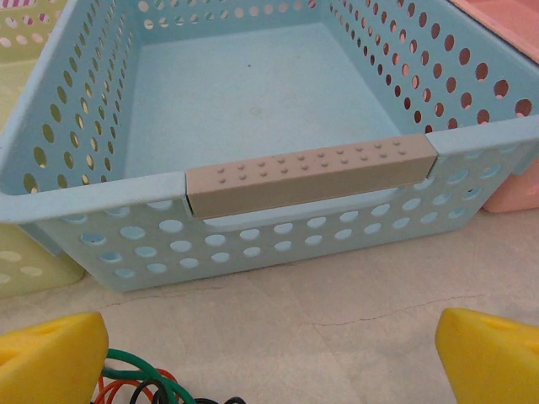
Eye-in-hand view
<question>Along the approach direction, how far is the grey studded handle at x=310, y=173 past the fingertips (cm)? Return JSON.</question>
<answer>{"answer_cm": 3.1}</answer>
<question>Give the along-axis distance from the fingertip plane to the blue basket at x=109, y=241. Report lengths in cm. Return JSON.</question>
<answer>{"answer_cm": 3.9}</answer>
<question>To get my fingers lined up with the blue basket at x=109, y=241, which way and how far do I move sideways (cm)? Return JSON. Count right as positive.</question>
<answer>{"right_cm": -6.2}</answer>
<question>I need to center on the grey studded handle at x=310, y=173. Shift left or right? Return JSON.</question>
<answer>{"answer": "right"}</answer>
